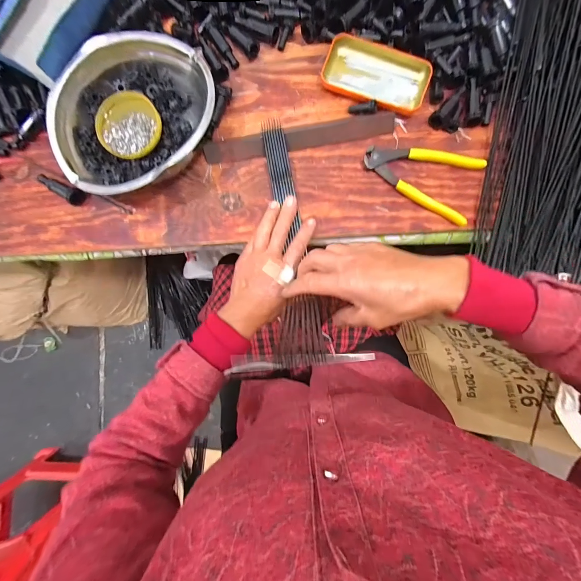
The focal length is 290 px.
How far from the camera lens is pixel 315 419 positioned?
30.0 centimetres

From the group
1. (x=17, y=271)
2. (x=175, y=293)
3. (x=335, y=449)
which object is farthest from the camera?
(x=175, y=293)

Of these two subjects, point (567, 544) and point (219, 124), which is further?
point (219, 124)

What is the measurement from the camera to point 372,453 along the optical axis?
0.736ft

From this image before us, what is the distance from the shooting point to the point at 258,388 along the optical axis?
1.647ft

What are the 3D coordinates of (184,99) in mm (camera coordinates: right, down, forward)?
(-151, -273, 412)

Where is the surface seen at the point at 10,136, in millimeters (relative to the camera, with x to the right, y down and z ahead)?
(-410, -225, 423)

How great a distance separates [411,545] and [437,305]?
0.569 ft

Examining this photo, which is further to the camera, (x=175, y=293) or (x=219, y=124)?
(x=175, y=293)

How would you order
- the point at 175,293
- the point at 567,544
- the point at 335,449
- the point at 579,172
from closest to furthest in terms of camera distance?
1. the point at 567,544
2. the point at 335,449
3. the point at 579,172
4. the point at 175,293

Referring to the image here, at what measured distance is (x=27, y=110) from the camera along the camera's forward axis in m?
0.417

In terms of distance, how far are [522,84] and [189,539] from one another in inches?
24.72

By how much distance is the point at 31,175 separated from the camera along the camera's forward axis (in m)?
0.424

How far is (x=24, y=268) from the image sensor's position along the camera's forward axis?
713mm

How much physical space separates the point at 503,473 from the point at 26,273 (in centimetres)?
98.5

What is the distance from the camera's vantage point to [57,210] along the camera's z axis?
416mm

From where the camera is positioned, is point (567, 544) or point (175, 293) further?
point (175, 293)

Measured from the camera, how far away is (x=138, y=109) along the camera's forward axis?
1.286 feet

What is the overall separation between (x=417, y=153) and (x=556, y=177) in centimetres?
18.2

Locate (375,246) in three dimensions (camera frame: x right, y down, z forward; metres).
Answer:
(0.090, -0.047, 0.305)

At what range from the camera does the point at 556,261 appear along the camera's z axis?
0.382 meters

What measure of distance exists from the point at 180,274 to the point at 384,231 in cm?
86.7

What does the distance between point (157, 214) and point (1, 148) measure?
0.249 metres
